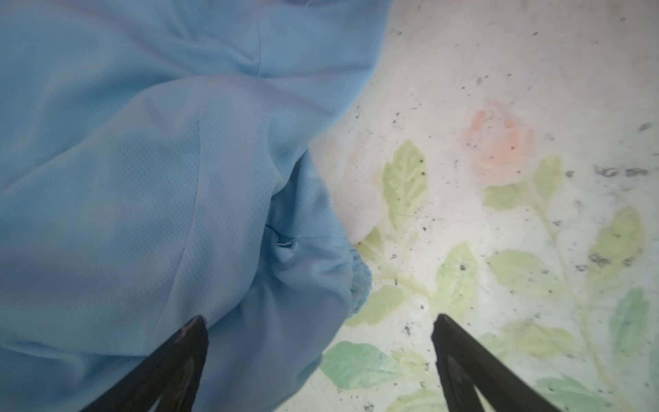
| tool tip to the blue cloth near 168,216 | 83 millimeters |
